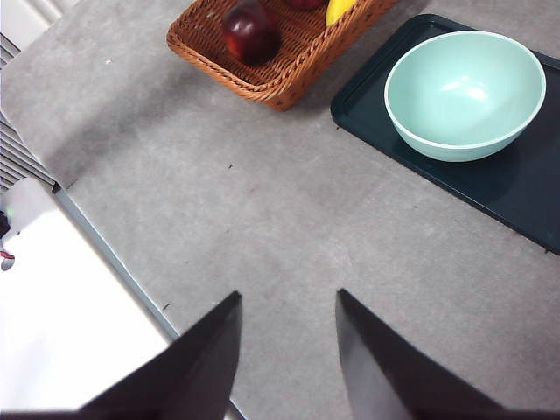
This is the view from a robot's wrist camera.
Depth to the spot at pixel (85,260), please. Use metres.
0.433 metres
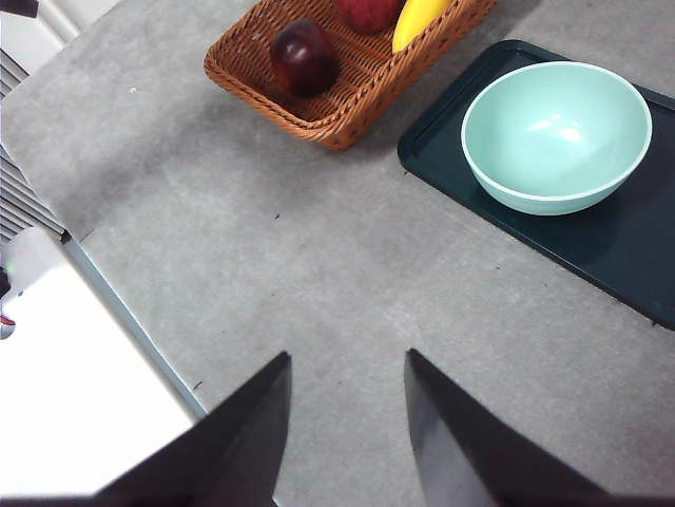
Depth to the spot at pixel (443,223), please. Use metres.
0.384 metres
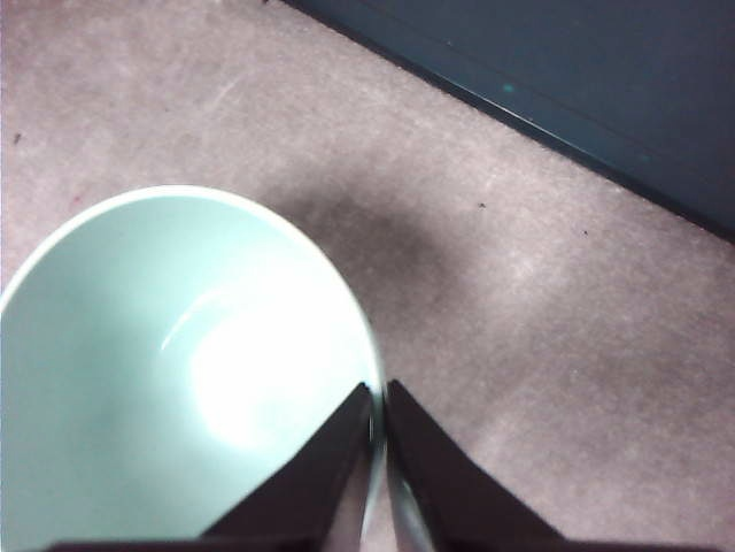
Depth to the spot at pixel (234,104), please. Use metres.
0.202 metres
